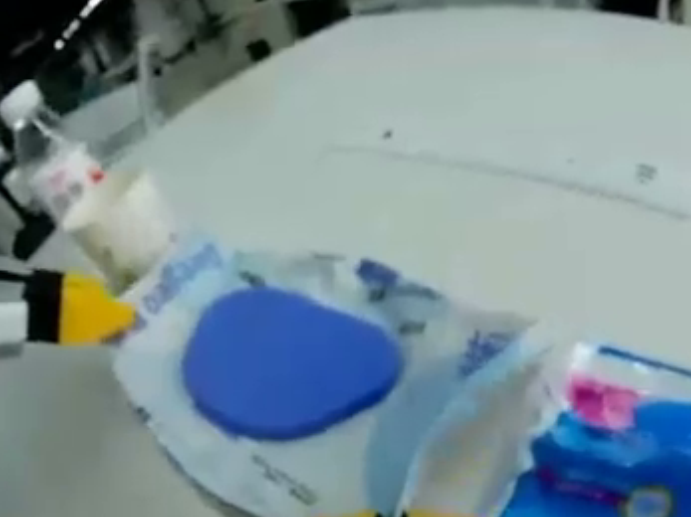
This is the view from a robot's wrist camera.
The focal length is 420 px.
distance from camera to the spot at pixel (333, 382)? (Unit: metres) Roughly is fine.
approximately 0.16 m
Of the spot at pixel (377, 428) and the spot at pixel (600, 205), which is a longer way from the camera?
the spot at pixel (600, 205)
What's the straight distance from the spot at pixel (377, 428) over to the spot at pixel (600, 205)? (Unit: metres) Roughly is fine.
approximately 0.17 m
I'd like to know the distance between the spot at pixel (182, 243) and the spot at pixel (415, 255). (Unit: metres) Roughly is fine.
approximately 0.14 m
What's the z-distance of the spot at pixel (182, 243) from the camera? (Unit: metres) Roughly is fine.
approximately 0.25 m
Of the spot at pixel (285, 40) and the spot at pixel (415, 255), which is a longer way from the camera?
the spot at pixel (285, 40)
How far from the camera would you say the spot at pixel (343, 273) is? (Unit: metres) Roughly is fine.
approximately 0.21 m
